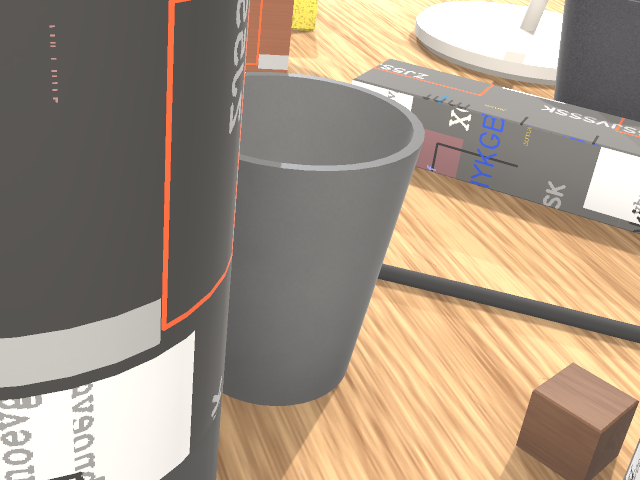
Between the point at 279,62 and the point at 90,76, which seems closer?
the point at 90,76

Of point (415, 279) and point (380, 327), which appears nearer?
point (380, 327)

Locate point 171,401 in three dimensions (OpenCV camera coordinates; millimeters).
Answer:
(-27, 30, 151)

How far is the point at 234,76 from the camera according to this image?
13.6 cm

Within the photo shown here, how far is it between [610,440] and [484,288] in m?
0.09

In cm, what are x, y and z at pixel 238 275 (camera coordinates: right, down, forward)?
(-2.1, 0.9, 21.2)

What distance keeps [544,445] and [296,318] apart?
0.08m

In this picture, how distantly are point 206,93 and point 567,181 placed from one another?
27.4 centimetres

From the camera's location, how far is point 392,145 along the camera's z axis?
23.7 cm

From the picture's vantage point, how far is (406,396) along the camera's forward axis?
0.820 feet

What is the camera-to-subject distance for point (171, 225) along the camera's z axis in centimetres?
13.2

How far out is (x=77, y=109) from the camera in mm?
111

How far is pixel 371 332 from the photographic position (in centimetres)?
27.7

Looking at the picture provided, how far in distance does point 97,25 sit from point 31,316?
0.04 meters

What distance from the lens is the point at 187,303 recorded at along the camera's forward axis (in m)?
0.14

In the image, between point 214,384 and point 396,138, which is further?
point 396,138

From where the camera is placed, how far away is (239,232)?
8.04 inches
